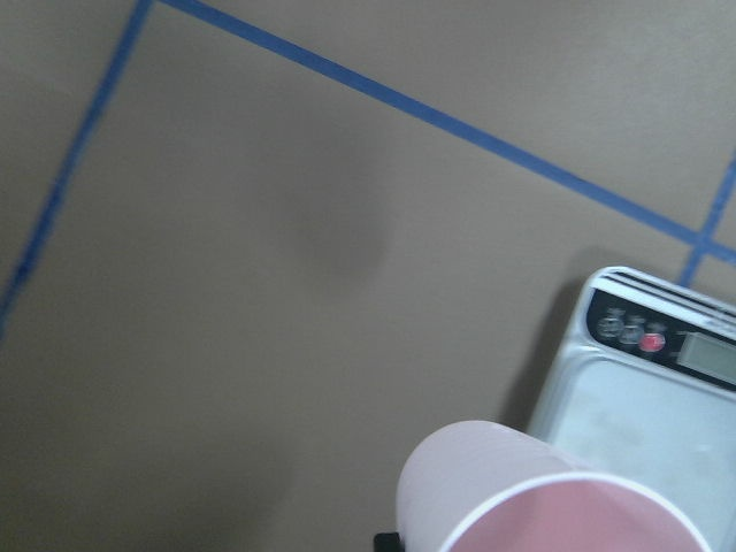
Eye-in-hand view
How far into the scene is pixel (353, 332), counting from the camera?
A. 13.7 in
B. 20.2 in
A.
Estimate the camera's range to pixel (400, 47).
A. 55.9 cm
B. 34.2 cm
B.
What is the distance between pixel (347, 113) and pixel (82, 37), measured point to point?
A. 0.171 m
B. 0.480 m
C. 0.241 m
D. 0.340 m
A.
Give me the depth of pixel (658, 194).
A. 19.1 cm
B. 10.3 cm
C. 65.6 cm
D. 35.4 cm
D.
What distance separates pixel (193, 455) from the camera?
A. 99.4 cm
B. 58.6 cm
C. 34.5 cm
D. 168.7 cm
C.
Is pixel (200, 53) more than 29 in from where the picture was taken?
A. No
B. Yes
A.
